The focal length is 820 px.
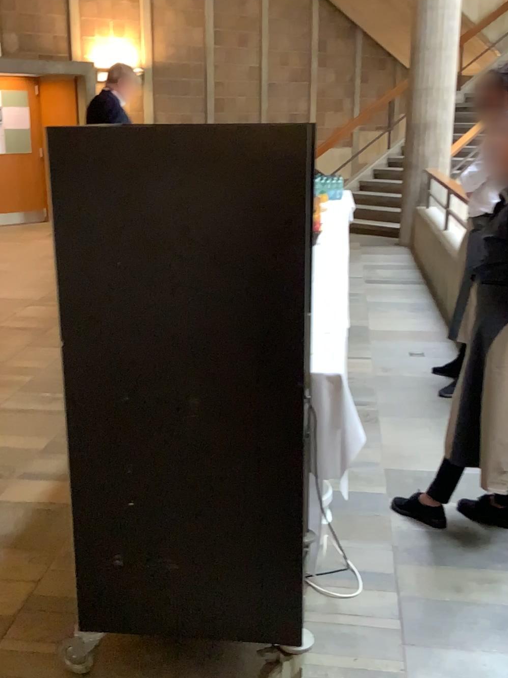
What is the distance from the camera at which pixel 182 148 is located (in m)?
1.90

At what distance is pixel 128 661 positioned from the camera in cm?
237

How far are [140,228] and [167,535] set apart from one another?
813 millimetres

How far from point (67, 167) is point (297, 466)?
924 mm

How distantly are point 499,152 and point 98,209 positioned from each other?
1544 millimetres

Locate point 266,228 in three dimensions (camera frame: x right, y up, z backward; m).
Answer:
(0.03, 0.26, -1.93)

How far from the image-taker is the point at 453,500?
127 inches

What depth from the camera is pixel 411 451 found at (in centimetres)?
388

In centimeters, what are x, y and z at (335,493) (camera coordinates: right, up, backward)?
(33, -62, -332)

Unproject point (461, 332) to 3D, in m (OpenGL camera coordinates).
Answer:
(0.76, 0.02, -3.01)

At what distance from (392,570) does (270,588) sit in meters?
0.83

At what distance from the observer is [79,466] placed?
213 cm

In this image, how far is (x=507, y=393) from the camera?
2.93 meters

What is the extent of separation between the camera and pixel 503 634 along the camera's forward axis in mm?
2534

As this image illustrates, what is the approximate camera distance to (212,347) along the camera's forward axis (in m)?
2.01

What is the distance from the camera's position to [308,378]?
6.81ft

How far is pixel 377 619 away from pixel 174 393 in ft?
3.58

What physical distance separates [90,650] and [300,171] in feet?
4.84
